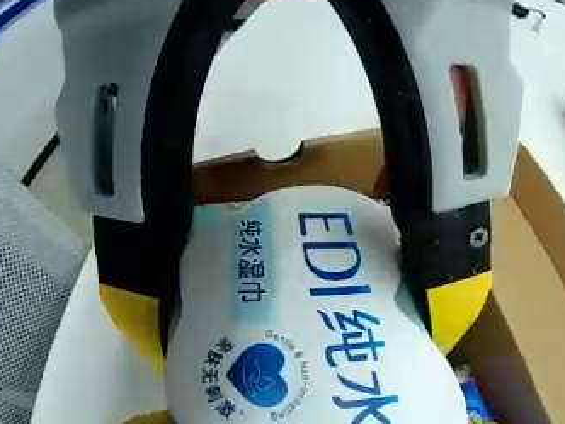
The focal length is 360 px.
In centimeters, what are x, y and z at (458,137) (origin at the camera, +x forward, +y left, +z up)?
(6.7, -3.6, 1.6)

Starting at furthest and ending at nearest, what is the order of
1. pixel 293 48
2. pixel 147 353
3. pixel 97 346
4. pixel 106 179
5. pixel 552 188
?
pixel 293 48
pixel 552 188
pixel 97 346
pixel 147 353
pixel 106 179

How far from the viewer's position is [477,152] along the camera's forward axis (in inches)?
2.80

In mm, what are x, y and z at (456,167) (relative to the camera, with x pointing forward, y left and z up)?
(70, -37, 10)

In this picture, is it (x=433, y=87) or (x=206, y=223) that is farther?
(x=206, y=223)

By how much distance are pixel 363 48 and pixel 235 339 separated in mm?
72

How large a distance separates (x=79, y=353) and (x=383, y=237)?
9.35 inches

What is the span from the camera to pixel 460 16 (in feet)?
0.180

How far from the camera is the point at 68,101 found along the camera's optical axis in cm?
7.1

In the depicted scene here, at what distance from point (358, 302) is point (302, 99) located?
337 mm

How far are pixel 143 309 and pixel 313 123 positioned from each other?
305 millimetres

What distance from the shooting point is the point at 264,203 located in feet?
0.380

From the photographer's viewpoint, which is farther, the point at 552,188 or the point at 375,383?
the point at 552,188

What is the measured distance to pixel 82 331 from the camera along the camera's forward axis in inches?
9.22

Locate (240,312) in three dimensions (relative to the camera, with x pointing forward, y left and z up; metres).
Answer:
(0.088, 0.011, -0.025)

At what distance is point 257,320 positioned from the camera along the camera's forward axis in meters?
0.086

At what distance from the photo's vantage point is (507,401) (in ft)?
0.464

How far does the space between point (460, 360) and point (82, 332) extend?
0.266 meters

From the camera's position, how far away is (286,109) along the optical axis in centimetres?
38.2

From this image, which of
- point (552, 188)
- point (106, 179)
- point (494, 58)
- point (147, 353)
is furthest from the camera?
point (552, 188)

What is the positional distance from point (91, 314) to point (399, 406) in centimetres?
24.8

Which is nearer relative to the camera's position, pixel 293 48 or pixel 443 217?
pixel 443 217

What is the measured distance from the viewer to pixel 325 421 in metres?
0.067
